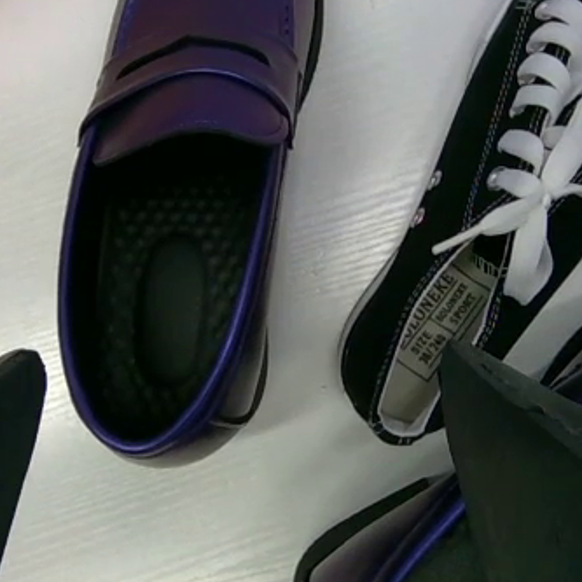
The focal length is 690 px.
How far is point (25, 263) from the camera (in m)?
0.344
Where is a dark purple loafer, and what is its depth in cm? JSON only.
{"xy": [187, 128], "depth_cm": 23.7}
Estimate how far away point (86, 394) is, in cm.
23.6
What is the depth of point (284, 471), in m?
0.324
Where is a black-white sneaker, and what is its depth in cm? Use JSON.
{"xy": [581, 76], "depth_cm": 26.0}
